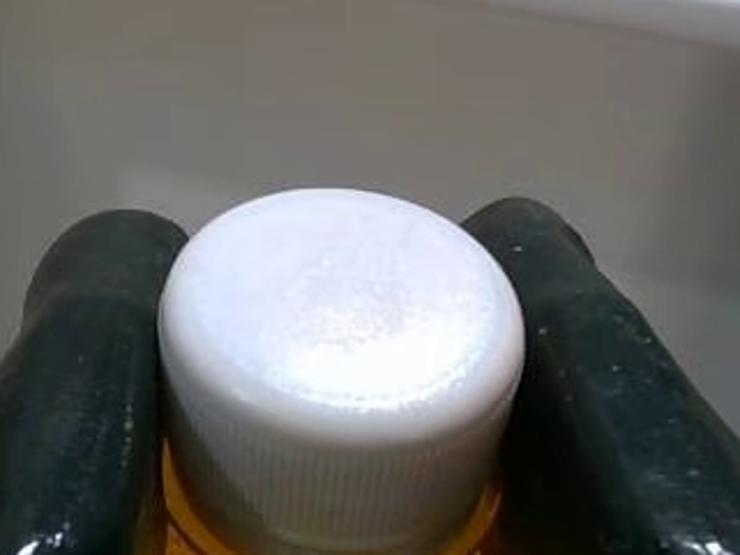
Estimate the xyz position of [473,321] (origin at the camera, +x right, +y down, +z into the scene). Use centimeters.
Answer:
(0.8, 0.3, 7.2)

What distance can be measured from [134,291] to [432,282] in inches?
0.91

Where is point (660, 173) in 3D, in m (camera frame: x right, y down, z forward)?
(0.067, -0.025, 0.230)

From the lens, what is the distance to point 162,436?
71 millimetres

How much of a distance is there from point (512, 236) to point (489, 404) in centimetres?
2.1

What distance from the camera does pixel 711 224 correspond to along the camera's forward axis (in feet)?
0.778

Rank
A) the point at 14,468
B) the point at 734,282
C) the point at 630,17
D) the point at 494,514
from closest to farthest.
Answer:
the point at 14,468, the point at 494,514, the point at 630,17, the point at 734,282

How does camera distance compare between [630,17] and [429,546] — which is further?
[630,17]

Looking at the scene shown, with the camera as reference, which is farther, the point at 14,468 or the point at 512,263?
the point at 512,263

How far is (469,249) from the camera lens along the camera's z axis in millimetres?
77

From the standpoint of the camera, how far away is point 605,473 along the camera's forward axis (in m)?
0.064

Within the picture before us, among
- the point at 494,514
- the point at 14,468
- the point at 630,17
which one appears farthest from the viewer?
the point at 630,17

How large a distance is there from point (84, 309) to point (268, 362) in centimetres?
1.5

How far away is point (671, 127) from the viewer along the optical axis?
220 mm

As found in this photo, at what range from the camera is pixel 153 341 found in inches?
2.78

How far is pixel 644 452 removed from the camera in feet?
0.210

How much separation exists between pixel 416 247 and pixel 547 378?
14 millimetres

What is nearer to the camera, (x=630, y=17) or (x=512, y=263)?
(x=512, y=263)

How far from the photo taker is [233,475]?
0.068 metres

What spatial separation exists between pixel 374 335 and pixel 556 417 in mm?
14

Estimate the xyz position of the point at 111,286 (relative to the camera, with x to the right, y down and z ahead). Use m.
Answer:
(-0.020, 0.001, 0.072)

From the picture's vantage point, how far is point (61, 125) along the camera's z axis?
0.258 m

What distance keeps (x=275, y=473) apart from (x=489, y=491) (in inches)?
0.79
